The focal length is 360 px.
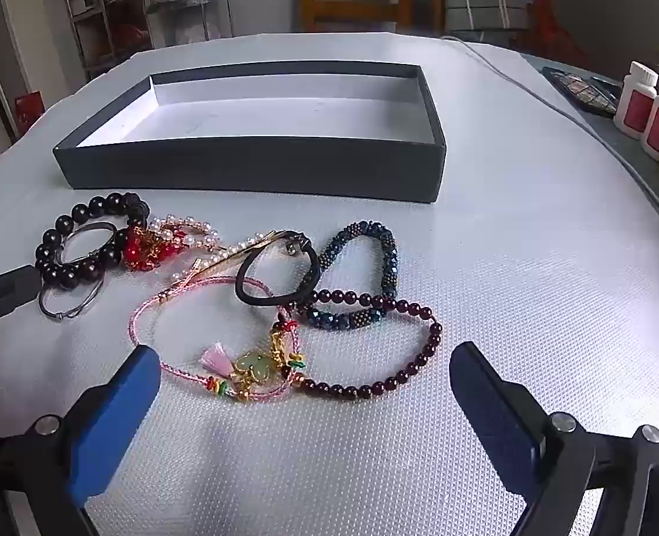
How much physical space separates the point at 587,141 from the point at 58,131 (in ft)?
2.094

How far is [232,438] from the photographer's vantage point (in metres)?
0.126

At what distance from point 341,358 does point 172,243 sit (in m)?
0.108

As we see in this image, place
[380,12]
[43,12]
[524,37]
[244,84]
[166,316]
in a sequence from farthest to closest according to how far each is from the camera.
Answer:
[43,12]
[380,12]
[524,37]
[244,84]
[166,316]

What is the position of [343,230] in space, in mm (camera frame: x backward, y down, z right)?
(-199, -21, 8)

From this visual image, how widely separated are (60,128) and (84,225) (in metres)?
0.285

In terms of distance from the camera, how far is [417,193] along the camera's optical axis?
214 mm

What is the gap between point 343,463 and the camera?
4.74 inches

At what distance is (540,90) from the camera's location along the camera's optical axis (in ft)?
1.259

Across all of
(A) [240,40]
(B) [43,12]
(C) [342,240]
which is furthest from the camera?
(B) [43,12]

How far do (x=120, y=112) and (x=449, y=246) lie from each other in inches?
12.91

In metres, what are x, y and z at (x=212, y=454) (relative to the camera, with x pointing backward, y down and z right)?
(-0.121, 0.073, -0.044)

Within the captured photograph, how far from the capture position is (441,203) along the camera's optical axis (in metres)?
0.221

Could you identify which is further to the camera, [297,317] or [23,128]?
[23,128]

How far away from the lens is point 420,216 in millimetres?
213

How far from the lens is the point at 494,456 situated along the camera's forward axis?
7.8 centimetres

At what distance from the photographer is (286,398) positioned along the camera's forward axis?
0.455 feet

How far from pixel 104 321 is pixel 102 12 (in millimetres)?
2592

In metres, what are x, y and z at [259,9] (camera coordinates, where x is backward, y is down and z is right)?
(-1.125, -1.003, -0.254)

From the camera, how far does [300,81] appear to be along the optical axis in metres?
0.326

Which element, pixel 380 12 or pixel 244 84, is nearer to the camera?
pixel 244 84

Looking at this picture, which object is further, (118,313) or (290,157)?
(290,157)
